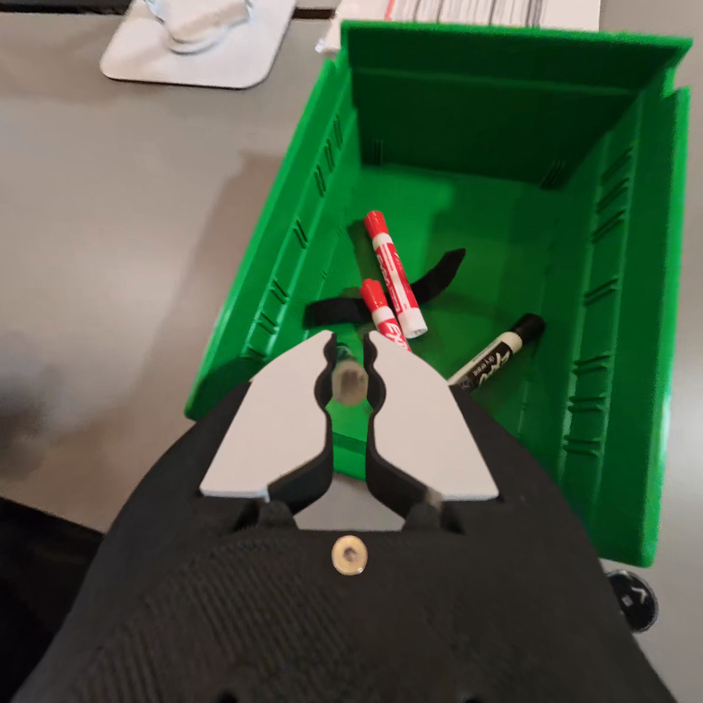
In this image, which is closer: the spot at (589, 129) or the spot at (301, 480)? -> The spot at (301, 480)
In this image, which is closer: the spot at (302, 231) or the spot at (380, 691)? -> The spot at (380, 691)
In this image, which is closer: the spot at (346, 592) or the spot at (279, 140)? -> The spot at (346, 592)
Give me the range from the camera to the spot at (24, 404). Report lengths in millimetres. -> Around 276 mm
distance the spot at (302, 231) and the spot at (346, 592)
Report lengths in millimetres. -> Around 209 mm
